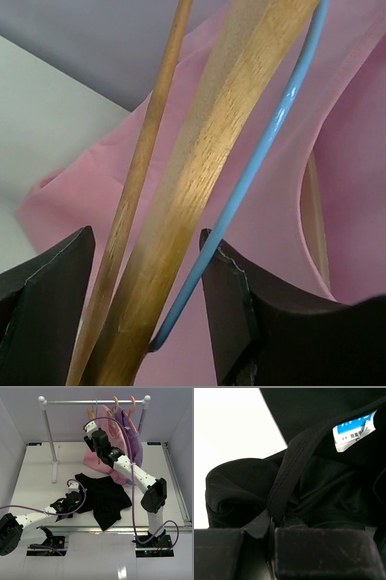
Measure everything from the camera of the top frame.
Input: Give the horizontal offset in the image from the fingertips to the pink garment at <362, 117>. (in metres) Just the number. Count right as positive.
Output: +0.125
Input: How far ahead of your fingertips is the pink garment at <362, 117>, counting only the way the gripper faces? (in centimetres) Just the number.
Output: 7.7
